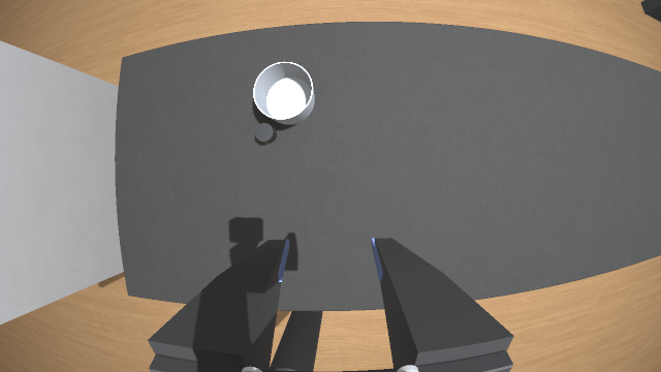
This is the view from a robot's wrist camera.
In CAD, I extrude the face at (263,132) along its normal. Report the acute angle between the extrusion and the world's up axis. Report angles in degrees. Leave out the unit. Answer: 0
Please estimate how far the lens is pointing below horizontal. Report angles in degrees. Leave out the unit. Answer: 87
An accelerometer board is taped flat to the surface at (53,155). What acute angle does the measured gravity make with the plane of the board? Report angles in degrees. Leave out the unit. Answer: 0
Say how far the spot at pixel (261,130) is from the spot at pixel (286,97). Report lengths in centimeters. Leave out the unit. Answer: 7.4
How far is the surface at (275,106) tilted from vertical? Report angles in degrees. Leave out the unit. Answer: 89
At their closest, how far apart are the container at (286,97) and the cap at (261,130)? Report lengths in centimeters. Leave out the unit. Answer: 1.0
